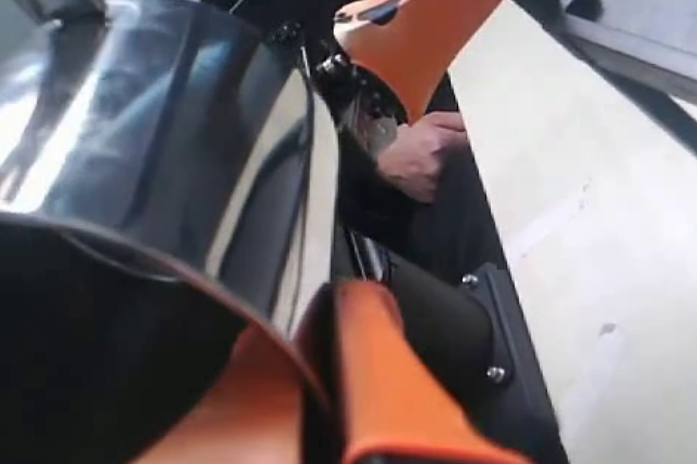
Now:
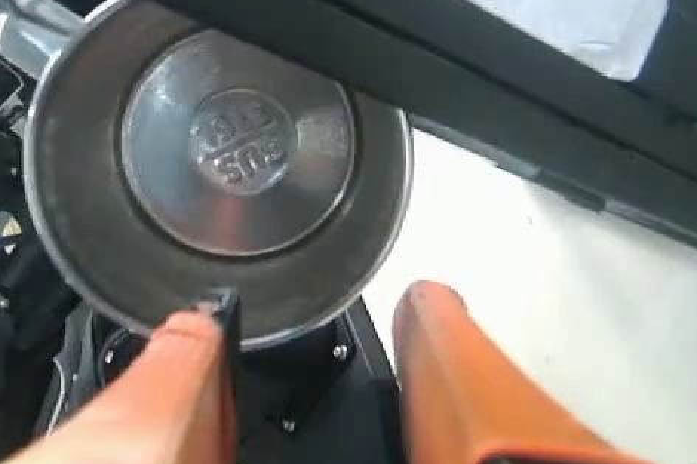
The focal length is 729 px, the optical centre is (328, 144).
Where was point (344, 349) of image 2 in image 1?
[501, 371]
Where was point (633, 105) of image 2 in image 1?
out of view
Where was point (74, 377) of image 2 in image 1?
hidden
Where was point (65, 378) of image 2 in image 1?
hidden
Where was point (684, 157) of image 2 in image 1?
out of view
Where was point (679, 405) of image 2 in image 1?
out of view
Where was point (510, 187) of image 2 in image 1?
out of view
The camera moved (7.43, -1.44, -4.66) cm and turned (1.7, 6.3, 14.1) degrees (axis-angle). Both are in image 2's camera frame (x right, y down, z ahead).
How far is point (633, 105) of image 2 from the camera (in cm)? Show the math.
In image 1: out of view, so can't triangulate
Depth by eye ≈ 14.4 cm
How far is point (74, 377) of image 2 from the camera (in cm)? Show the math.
In image 1: hidden, so can't triangulate
Depth by eye ≈ 47.4 cm
